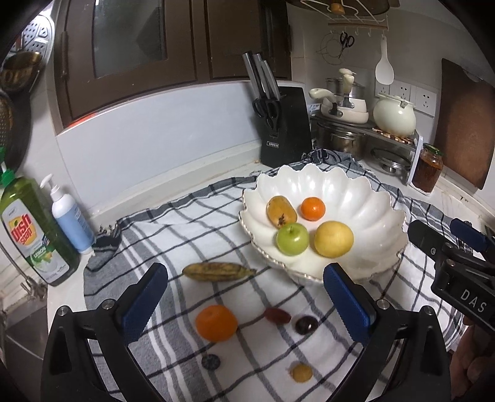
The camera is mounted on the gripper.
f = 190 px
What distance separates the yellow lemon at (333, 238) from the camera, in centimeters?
24.2 centimeters
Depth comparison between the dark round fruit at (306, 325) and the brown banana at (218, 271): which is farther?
The brown banana
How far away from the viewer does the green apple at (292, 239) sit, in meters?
0.257 meters
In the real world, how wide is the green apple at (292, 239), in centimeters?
4.9 centimeters
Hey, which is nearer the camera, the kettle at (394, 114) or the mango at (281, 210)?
The mango
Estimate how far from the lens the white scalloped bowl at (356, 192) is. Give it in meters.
0.347 meters
